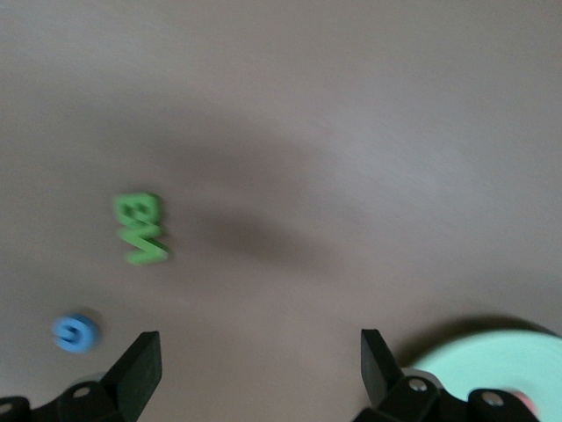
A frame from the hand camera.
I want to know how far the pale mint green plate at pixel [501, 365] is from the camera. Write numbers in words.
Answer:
twenty-seven centimetres
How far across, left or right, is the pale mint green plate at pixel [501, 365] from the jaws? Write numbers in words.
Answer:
nineteen centimetres to the right
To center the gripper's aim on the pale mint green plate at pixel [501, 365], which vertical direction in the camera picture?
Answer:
down
